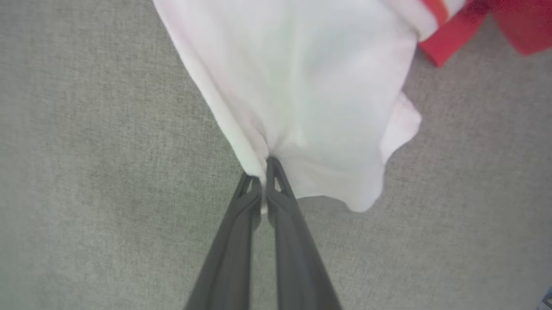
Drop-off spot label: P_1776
Operator: Give me the depth of the point at (x=409, y=280). A rough figure will do.
Robot: 12 cm.
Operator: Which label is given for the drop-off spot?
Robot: The drop-off spot is labelled P_1776.
Operator: From the camera, how far is the point at (x=277, y=43)? A rough figure will do.
Robot: 9 cm.
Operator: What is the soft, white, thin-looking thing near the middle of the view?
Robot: A piece of white fabric
Operator: Tell me if the point at (x=80, y=125) is nearer to the camera than 20 cm. Return a boolean.
Robot: True
Operator: Can you tell how far the spot at pixel (x=302, y=86) is from the camera? A rough figure will do.
Robot: 9 cm.
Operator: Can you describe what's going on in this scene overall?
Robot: A dark two-fingered gripper reaches in from the bottom, with its tips at the edge of a white piece of fabric. The fabric lies over a plain grey surface, and some bright red material shows at the top right.
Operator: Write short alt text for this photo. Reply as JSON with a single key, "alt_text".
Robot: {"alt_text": "Dark gripper jaws at the edge of a white cloth on a grey surface, with something red at the top right."}
